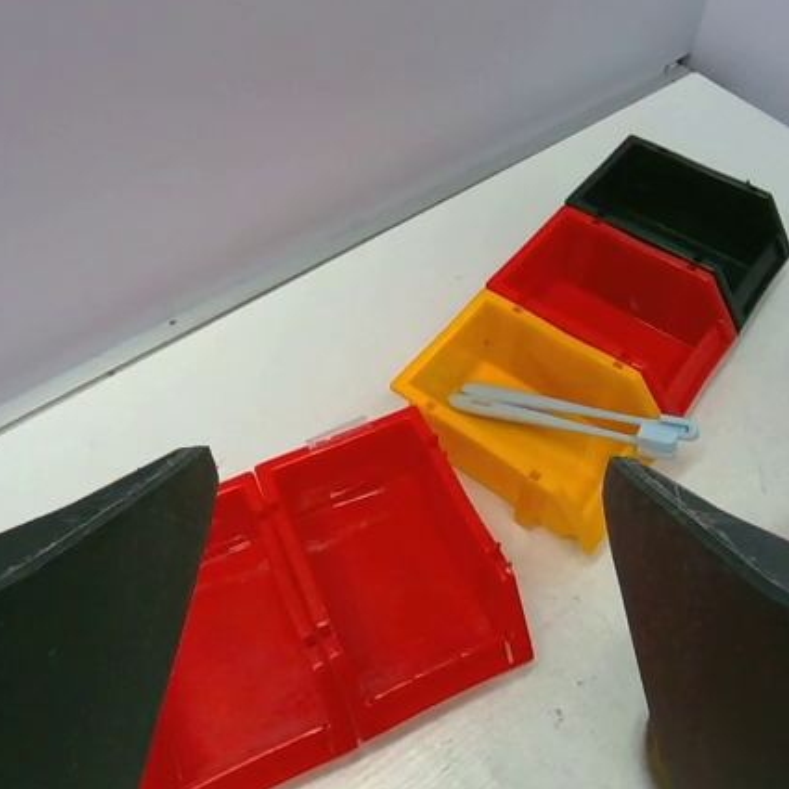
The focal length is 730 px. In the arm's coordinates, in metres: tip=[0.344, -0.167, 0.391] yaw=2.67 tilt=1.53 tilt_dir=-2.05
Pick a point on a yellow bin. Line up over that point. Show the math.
Yellow bin: pixel (543, 353)
Going straight down, the gripper lands at: (425, 776)
Offset right in the image ≈ 0.089 m
Offset up in the image ≈ 0.286 m
Image right, in the arm's axes = (cos(yaw), sin(yaw)) = (cos(2.67), sin(2.67)) = (-0.891, 0.454)
Image up, in the arm's axes = (-sin(yaw), cos(yaw)) = (-0.454, -0.891)
Move = offset right × image right + offset up × image up = 0.089 × (-0.891, 0.454) + 0.286 × (-0.454, -0.891) = (-0.209, -0.214) m
New position = tip + move = (0.344, -0.167) + (-0.209, -0.214) = (0.135, -0.381) m
Distance to move = √((-0.209)² + (-0.214)²) = 0.299 m
Lined up before moving (within 0.02 m)? 0.299 ≥ 0.02, so no
